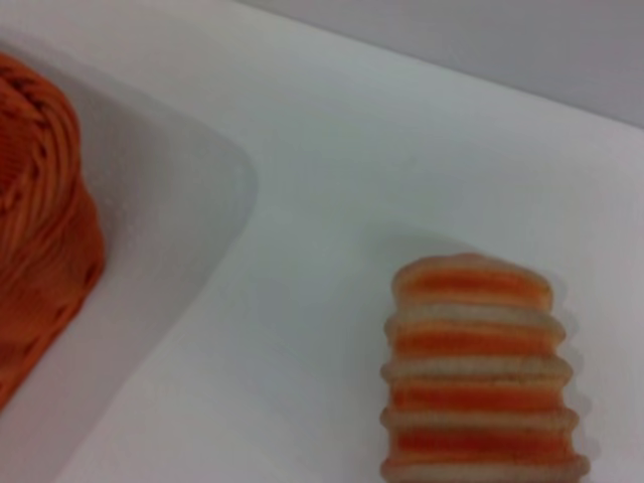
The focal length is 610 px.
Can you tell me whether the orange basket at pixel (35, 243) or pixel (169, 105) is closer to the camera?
the orange basket at pixel (35, 243)
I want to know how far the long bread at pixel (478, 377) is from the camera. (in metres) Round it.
0.23 m
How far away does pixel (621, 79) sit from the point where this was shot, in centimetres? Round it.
29 cm
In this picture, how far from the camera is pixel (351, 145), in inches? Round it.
13 in
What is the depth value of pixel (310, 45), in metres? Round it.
0.37 m
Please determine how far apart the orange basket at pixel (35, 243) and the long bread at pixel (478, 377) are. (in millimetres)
175 mm
